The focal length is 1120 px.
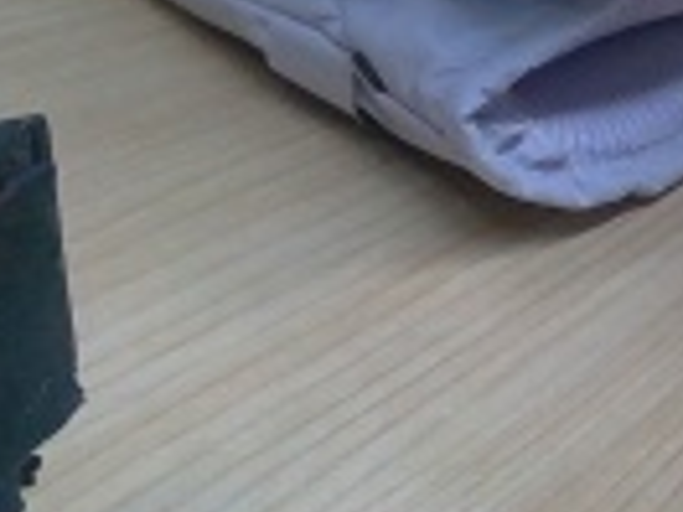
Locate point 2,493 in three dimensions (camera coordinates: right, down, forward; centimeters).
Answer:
(-2.3, 1.6, 8.3)

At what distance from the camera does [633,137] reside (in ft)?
0.719

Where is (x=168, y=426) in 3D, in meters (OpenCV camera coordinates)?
(-0.025, 0.025, 0.178)

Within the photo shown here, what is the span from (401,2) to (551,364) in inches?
3.19

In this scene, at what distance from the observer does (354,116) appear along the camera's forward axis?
0.814ft

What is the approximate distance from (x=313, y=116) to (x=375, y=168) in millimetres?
25

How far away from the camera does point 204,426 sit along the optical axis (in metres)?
0.177

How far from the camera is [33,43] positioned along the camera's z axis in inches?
10.81

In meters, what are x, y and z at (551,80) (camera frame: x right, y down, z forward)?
(0.042, -0.035, 0.217)

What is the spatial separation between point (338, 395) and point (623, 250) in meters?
0.065

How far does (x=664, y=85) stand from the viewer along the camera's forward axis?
0.741ft

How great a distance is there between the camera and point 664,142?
226 millimetres

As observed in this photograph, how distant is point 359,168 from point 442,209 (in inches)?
0.84

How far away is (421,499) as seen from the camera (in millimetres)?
165

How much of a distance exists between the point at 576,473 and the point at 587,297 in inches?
1.65

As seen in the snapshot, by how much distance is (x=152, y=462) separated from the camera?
0.171 m

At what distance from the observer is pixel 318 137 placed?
243 mm
